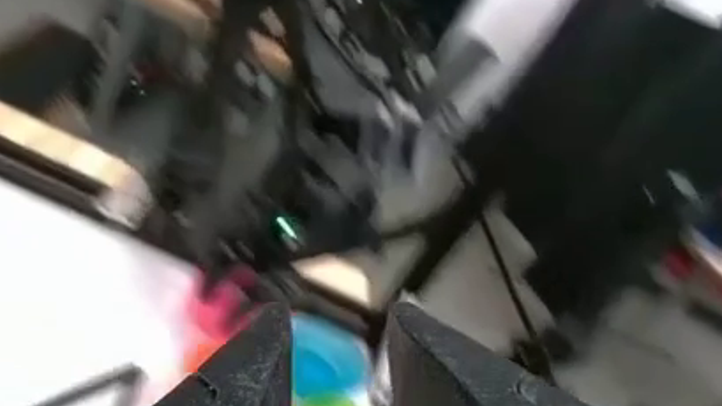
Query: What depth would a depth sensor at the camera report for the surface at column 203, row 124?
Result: Approx. 72 centimeters.
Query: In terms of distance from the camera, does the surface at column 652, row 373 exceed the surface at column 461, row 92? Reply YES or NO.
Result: YES.
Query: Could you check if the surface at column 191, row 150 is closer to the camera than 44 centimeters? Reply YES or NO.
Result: NO.
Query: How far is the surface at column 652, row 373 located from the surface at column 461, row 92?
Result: Approx. 238 centimeters.
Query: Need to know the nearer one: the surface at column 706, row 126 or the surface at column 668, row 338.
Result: The surface at column 706, row 126.
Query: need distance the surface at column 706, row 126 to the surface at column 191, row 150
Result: Approx. 295 centimeters.
